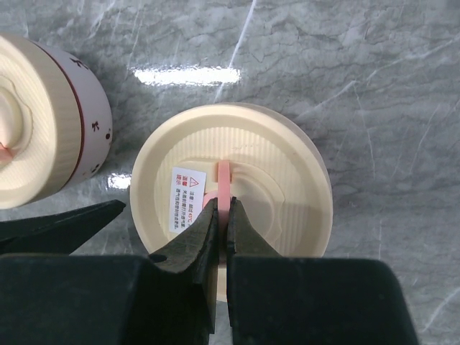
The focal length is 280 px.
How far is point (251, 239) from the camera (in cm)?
9.0
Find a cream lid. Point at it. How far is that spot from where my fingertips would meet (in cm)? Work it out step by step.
Where the fingertips would meet: at (225, 206), depth ~ 14.9 cm
Cream lid: at (40, 122), depth ~ 17.6 cm
Forward = object depth - fingertip depth = 17.6 - 14.9 = 2.7 cm
Right of the fingertips ~ -11.7 cm
Down from the fingertips ~ -4.9 cm
Straight-line distance = sqrt(forward**2 + right**2 + down**2) = sqrt(2.7**2 + (-11.7)**2 + (-4.9)**2) = 13.0 cm
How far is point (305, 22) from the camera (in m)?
0.188
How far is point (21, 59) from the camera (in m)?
0.161
